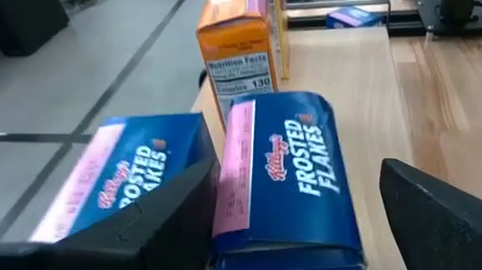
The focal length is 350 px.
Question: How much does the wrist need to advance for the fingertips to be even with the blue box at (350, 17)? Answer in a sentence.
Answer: The forward offset of the blue box at (350, 17) from the gripper's fingertips along the tool axis is 41.8 cm.

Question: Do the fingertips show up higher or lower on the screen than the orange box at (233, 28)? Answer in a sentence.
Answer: The fingertips are lower in the image.

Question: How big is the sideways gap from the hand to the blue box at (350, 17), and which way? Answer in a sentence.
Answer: To line the gripper up with the blue box at (350, 17), it needs to move 9.9 cm to the right.

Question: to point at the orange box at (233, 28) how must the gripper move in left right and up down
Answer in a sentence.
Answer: Relative to where the gripper currently aims, the orange box at (233, 28) lies 3.1 cm to the left and 3.4 cm up.

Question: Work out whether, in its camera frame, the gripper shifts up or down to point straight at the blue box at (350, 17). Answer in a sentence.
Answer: In image space, the end effector points at the blue box at (350, 17) after moving up.

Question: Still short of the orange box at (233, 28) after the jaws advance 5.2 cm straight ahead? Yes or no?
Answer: Yes

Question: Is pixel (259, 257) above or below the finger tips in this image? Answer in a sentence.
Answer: In the image, pixel (259, 257) is below the finger tips.

